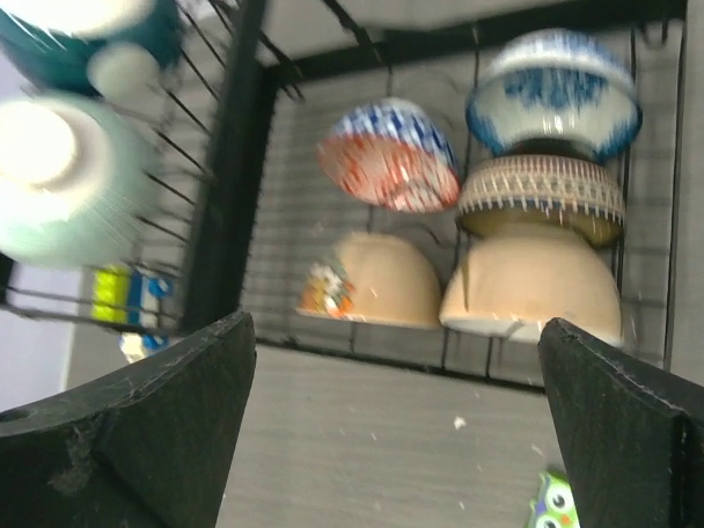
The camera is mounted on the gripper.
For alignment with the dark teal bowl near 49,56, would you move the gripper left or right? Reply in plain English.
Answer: Left for the dark teal bowl near 49,56.
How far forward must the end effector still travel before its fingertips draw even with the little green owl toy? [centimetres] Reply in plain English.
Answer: About 1.4 centimetres along the axis.
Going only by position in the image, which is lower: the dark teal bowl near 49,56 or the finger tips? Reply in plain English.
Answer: The finger tips are lower in the image.
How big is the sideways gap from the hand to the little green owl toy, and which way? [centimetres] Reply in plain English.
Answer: My estimate is 10.7 centimetres right.
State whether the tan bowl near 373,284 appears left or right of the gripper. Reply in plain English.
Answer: Should be left.
